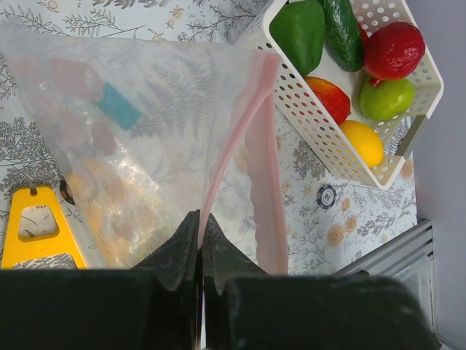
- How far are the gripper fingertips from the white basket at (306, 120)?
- approx 31.5 centimeters
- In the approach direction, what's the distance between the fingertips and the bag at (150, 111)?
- 18.0 centimeters or so.
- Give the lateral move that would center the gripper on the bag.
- 5.4 centimeters to the left, roughly.
